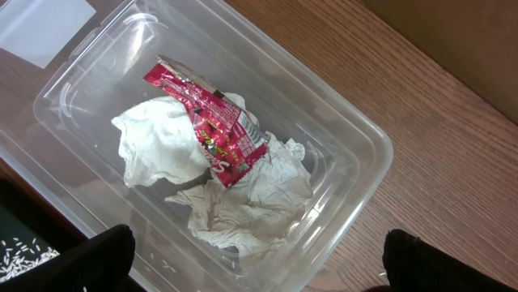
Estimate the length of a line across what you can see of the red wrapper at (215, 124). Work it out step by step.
Actual size ≈ 13.0 cm
Edge pixels: (159, 57), (251, 168)
Apparent size = √((251 − 159)² + (168 − 57)²) = 144 px
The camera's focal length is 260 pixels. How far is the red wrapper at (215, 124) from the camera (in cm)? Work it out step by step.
Depth = focal length × actual size ÷ apparent size = 260 × 13.0 ÷ 144 = 23.5 cm
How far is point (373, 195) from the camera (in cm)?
28.3
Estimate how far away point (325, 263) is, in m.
0.276
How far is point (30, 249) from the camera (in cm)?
25.7
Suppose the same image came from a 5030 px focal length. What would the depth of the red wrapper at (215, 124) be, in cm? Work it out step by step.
Depth = focal length × actual size ÷ apparent size = 5030 × 13.0 ÷ 144 = 454.1 cm
